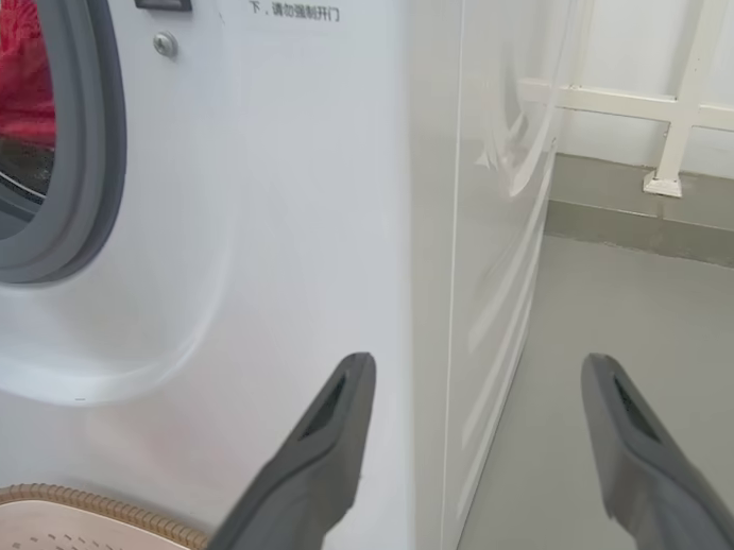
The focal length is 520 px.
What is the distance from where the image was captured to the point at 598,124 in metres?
0.95

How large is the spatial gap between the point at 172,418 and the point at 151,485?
9.3 cm

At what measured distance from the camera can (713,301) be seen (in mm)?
757

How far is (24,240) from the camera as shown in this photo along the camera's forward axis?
0.30 meters

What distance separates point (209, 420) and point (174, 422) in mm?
28

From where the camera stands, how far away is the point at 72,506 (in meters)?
0.39

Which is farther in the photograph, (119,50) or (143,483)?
(143,483)

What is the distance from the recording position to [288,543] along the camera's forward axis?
0.206 ft

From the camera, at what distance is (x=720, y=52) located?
790 mm

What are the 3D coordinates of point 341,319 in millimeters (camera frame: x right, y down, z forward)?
(-10, 17, 205)

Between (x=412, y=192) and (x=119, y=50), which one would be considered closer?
(x=412, y=192)

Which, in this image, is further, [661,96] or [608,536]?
[661,96]

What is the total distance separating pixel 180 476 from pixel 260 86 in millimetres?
262

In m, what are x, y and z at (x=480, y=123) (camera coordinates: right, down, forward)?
(0.048, -0.064, 0.216)

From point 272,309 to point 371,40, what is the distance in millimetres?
115

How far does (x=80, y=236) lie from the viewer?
0.907 feet

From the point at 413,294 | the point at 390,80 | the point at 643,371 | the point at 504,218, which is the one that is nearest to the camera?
the point at 390,80

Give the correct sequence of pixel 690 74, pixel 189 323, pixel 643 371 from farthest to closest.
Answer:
pixel 690 74 → pixel 643 371 → pixel 189 323

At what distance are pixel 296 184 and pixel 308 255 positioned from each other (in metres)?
0.03

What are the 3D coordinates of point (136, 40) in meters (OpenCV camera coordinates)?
(-0.082, -0.084, 0.201)

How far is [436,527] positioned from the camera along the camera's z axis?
1.045 feet

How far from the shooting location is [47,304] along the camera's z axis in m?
0.33

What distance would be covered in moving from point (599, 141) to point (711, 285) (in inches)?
13.99
